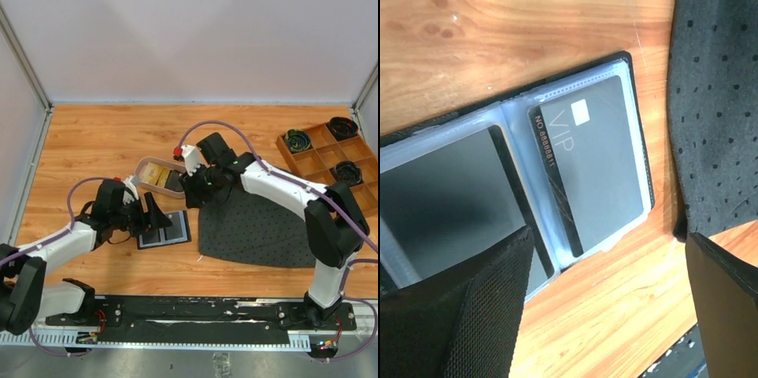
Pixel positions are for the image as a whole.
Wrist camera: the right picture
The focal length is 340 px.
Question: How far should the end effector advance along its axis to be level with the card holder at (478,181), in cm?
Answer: 1.0 centimetres.

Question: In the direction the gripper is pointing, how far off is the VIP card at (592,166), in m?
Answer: 0.041 metres.

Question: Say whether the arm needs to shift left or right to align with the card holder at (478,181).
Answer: Left.

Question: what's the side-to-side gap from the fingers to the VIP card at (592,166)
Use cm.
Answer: Left 1.1 centimetres.

